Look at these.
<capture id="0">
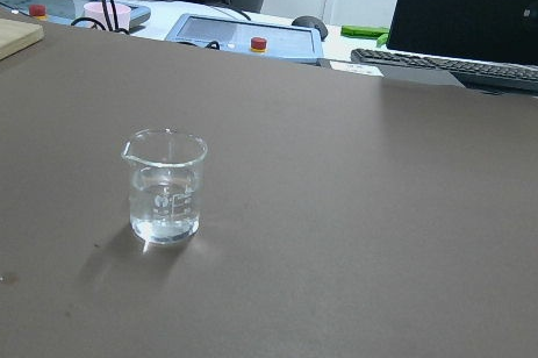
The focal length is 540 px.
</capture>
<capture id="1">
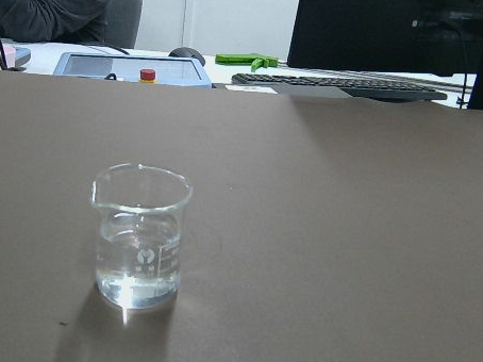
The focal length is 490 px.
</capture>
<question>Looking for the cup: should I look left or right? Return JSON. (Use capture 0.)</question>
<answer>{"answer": "left"}</answer>
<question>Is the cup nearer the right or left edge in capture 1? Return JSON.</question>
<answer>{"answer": "left"}</answer>
